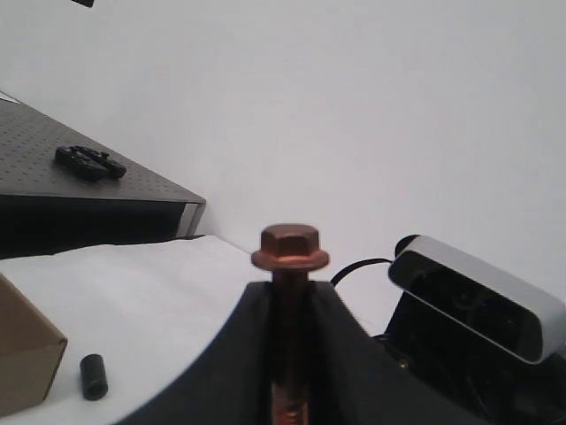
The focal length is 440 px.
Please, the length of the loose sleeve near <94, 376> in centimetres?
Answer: 3.8 centimeters end to end.
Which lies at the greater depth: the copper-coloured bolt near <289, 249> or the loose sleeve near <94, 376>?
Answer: The loose sleeve is farther.
